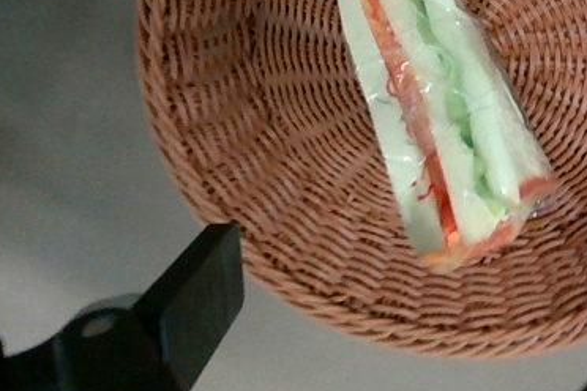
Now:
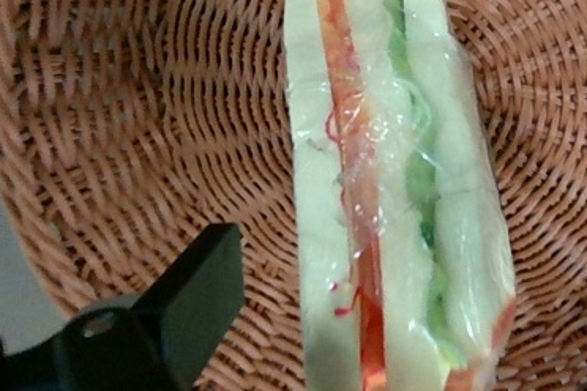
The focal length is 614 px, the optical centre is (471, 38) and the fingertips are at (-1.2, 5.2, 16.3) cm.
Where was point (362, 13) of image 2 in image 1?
[394, 7]
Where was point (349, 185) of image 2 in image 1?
[410, 121]
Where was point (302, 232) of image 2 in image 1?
[386, 158]
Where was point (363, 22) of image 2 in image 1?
[396, 13]
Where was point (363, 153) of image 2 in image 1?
[415, 99]
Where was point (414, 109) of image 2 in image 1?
[442, 63]
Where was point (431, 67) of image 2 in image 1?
[449, 32]
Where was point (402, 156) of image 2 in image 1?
[439, 94]
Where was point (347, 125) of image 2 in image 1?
[400, 84]
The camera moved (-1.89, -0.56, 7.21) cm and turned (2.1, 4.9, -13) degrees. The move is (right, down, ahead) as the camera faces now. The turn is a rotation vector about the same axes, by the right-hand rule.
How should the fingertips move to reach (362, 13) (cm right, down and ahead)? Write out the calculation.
In image 1: (394, 7)
Lens distortion: small
Corrected for the turn = (394, 7) rotated by (-2.1, -4.9, 13) degrees = (347, 6)
Shift in x = 347 - 362 = -15 px
Pixels from centre = 347 - 471 = -124 px
Depth = (focal length * move right - pixels from centre * move ahead) / shift = (614 * (-1.89) - (-124) * 7.21) / (-15) = (-1160.46 - (-894.04)) / (-15) = -266.42 / (-15) = 17.8 cm
Right of the camera = (x - centre x) * depth / focal length = (362 - 471) * 17.8 / 614 = -3.2 cm
Down from the camera = (y - centre y) * depth / focal length = (13 - 38) * 17.8 / 614 = -0.7 cm
From the fingertips = (right, down, depth) - fingertips = (-3.2, -0.7, 17.8) - (-1.2, 5.2, 16.3) = (-2.0, -5.9, 1.5) cm
If I closed now, would that point be between the fingertips? no
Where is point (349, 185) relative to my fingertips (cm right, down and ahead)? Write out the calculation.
In image 1: (410, 121)
Lens distortion: small
Corrected for the turn = (410, 121) rotated by (-2.1, -4.9, 13) degrees = (336, 123)
Shift in y = 123 - 185 = -62 px
Pixels from centre = 123 - 38 = 85 px
Depth = (focal length * move down - pixels from centre * move ahead) / shift = (614 * (-0.56) - 85 * 7.21) / (-62) = (-343.84 - 612.85) / (-62) = -956.69 / (-62) = 15.4 cm
Right of the camera = (x - centre x) * depth / focal length = (349 - 471) * 15.4 / 614 = -3.1 cm
Down from the camera = (y - centre y) * depth / focal length = (185 - 38) * 15.4 / 614 = 3.7 cm
From the fingertips = (right, down, depth) - fingertips = (-3.1, 3.7, 15.4) - (-1.2, 5.2, 16.3) = (-1.9, -1.5, -0.9) cm
If I closed now, would that point be between the fingertips? maybe
